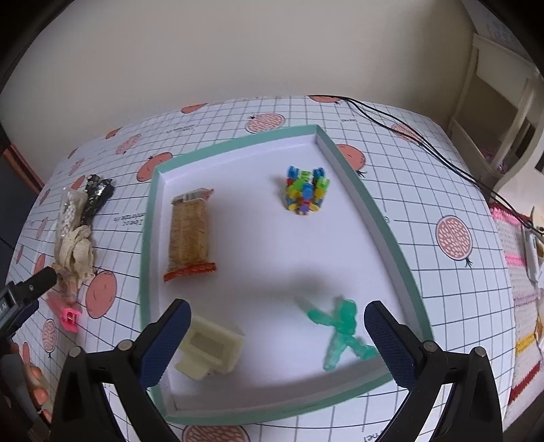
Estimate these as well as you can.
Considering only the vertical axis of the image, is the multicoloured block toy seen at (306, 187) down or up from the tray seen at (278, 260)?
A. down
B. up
B
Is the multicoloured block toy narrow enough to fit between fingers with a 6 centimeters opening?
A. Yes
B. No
A
